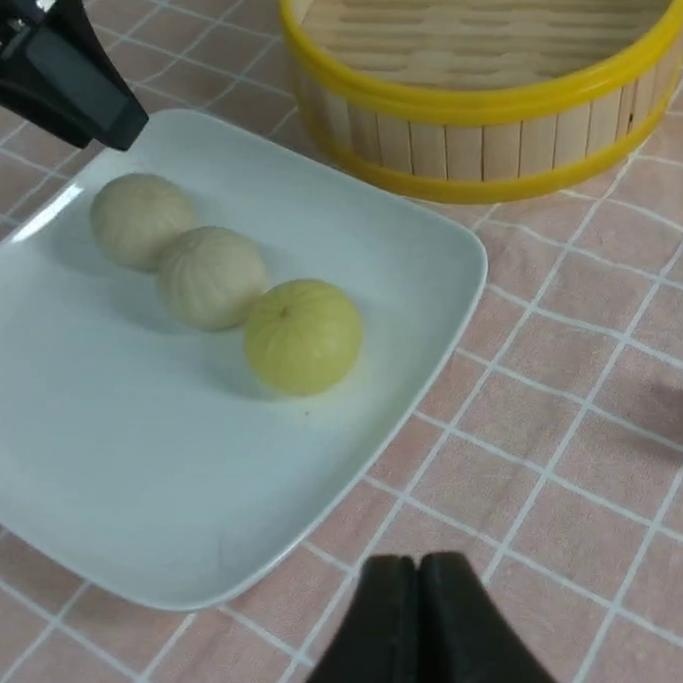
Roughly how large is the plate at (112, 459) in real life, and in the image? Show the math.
Physical size ≈ 24.2 cm
Edges: (14, 533), (330, 169)
Apparent size = √((330 - 14)² + (533 - 169)²) = 482 px
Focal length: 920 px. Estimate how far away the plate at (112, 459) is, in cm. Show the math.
Distance = focal length · physical size / apparent size = 920 · 24.2 / 482 = 46.2 cm
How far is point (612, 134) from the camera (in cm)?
48.1
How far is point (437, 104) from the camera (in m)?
0.45
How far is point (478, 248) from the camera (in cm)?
44.0
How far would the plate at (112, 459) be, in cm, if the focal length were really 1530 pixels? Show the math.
Distance = focal length · physical size / apparent size = 1530 · 24.2 / 482 = 76.8 cm
